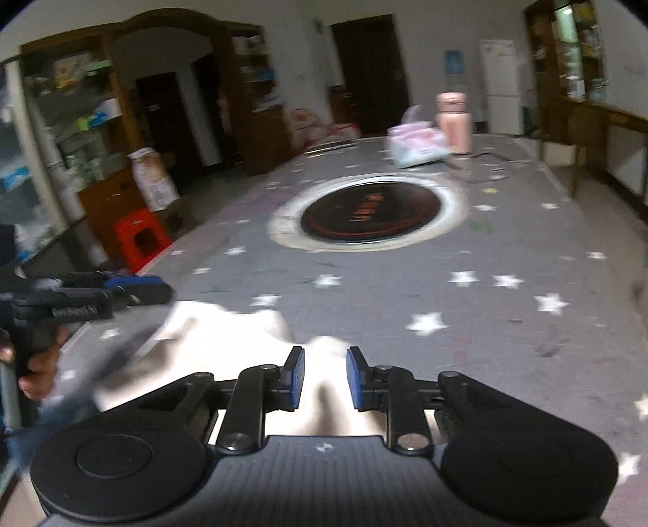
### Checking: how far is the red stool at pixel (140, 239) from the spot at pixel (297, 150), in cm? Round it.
273cm

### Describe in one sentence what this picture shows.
A black two-fingered gripper is held over a pale cloth on a grey table decorated with white stars, in a room with wooden cabinets and doors.

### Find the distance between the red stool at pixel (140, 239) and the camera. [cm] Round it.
174cm

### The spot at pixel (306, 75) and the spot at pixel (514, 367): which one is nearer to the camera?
the spot at pixel (514, 367)

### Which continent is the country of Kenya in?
Kenya is in Africa.

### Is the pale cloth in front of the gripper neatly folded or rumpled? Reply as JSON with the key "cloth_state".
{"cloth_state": "rumpled"}

